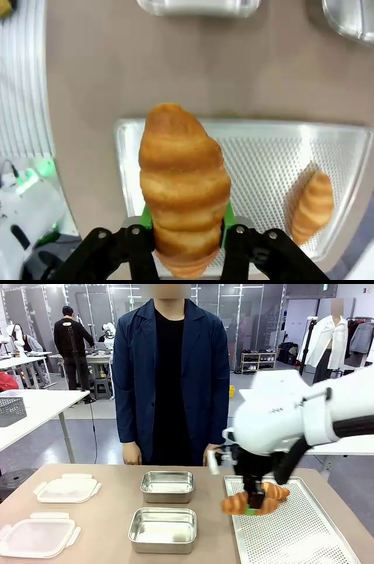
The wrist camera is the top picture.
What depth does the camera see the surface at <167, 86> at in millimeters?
Depth: 251 millimetres.
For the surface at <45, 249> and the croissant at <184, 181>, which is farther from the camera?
The surface at <45, 249> is further.
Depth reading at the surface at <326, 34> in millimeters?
221 millimetres or so.
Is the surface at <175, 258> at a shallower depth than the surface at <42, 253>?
Yes
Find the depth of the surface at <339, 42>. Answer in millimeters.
Depth: 223 millimetres.
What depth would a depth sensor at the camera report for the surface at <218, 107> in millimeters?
Estimated at 260 millimetres.
